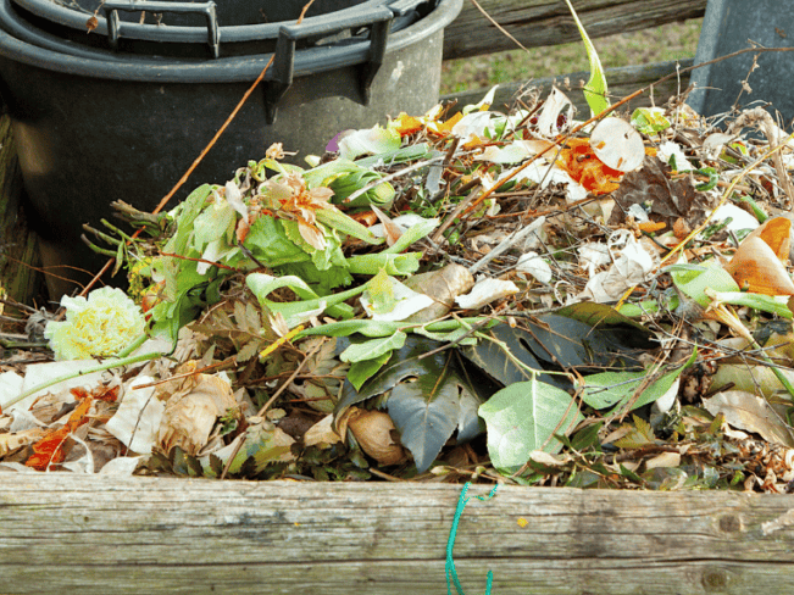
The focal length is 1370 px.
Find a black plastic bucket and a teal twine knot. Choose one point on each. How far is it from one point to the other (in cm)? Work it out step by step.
Black plastic bucket: pixel (190, 105), depth: about 125.9 cm
Teal twine knot: pixel (461, 590), depth: about 87.5 cm
Gap across the image: about 44.0 cm
Depth gap = 125.9 - 87.5 = 38.4 cm
Distance = sqrt(gap across the image^2 + depth gap^2) = sqrt(44.0^2 + 38.4^2) = 58.4 cm
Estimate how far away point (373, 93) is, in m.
1.327
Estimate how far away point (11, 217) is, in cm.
145.1
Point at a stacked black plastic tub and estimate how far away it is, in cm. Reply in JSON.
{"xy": [195, 46], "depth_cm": 126.2}
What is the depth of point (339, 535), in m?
0.870
